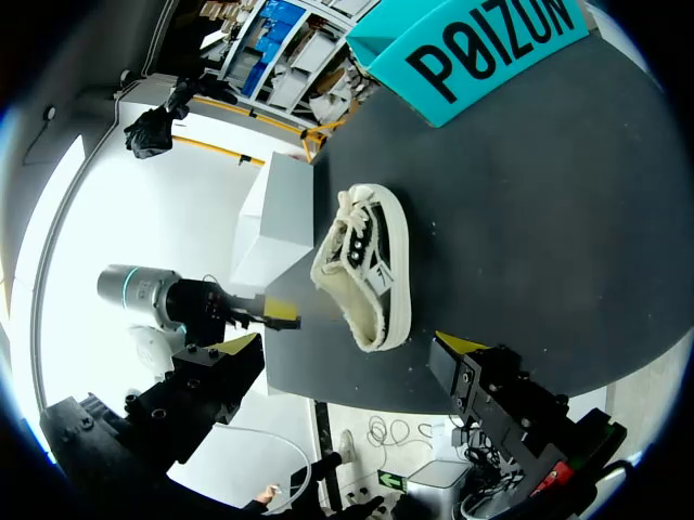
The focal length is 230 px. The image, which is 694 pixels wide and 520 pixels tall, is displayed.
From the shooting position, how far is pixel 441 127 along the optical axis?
0.301m

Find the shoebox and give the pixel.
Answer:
(488, 49)

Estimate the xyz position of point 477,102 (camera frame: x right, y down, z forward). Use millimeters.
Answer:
(198, -234, 246)

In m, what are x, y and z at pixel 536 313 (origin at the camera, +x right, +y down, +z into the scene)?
(0.189, 0.057, 0.165)

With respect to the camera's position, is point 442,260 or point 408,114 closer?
point 442,260

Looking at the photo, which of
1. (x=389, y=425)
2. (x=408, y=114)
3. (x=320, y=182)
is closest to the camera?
(x=408, y=114)

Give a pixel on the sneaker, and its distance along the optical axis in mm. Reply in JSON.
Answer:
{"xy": [363, 272], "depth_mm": 285}

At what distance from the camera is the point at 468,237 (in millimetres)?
248

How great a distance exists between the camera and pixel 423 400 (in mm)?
245

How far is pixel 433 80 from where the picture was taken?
225 mm

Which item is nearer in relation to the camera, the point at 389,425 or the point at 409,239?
the point at 409,239

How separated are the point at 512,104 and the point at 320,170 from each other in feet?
1.736

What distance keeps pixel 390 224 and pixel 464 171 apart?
130 millimetres

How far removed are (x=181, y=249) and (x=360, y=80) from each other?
1858 millimetres

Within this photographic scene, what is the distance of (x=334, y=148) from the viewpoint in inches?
23.11

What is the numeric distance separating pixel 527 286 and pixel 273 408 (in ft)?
5.923

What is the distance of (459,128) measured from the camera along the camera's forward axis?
274 mm

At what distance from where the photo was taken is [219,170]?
1.704m

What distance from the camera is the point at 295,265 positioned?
2.070 feet
